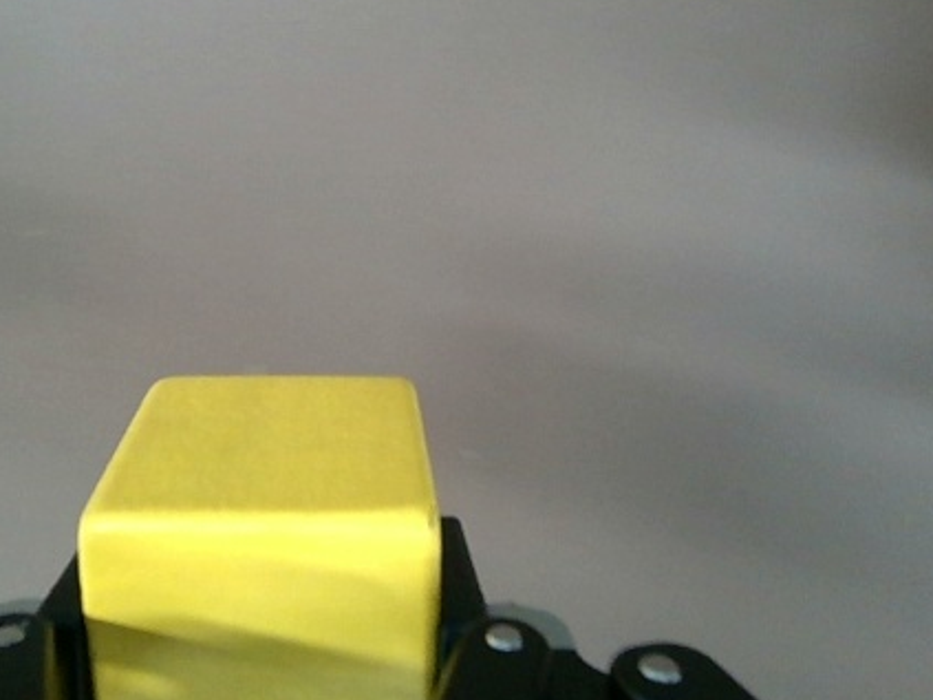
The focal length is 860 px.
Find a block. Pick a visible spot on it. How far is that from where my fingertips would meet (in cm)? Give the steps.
Where the fingertips would meet: pixel (284, 564), depth: about 16.4 cm
Block: pixel (259, 524), depth: about 11.6 cm
Ahead = object depth - fingertip depth = 11.6 - 16.4 = -4.8 cm
Right of the fingertips: about 0.0 cm
Down from the fingertips: about -2.3 cm
Distance = sqrt(ahead^2 + right^2 + down^2) = sqrt((-4.8)^2 + 0.0^2 + (-2.3)^2) = 5.3 cm
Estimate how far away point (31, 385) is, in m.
0.450
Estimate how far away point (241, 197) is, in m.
0.415
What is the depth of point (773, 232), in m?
0.392
